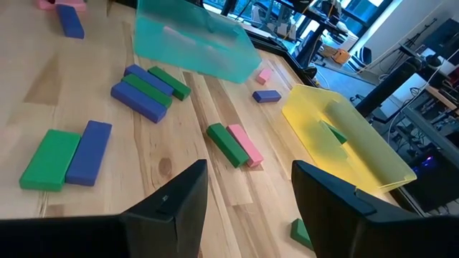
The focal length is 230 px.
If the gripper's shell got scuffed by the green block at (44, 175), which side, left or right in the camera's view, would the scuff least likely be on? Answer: Right.
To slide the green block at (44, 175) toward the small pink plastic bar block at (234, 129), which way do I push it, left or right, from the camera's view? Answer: Right.
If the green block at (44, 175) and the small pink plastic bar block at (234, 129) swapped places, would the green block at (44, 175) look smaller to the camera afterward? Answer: Yes.
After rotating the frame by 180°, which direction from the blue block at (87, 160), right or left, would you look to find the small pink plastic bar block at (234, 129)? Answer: Left.
